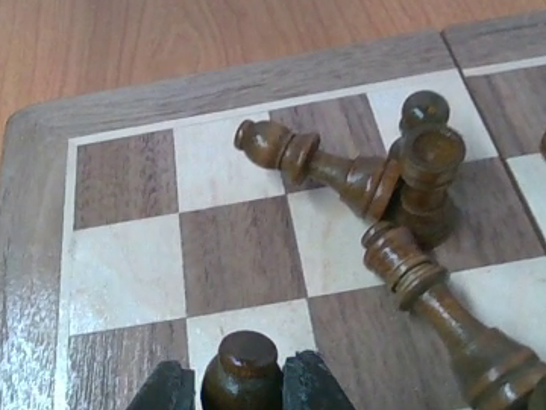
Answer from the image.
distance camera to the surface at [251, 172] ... 6.6 inches
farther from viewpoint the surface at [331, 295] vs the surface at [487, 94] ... the surface at [487, 94]
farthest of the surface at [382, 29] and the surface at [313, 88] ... the surface at [382, 29]
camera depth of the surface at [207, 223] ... 6.3 inches
